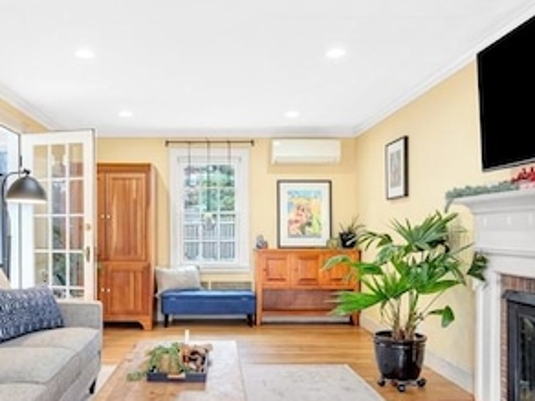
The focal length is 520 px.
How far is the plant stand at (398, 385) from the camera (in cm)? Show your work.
Edge pixels: (376, 384), (426, 383)
True size ~ 35.7 cm
Size in pixels = sqrt((426 - 376)**2 + (384 - 383)**2) = 50 px
Depth = focal length * true size / size in pixels = 520 * 35.7 / 50 = 371.3 cm
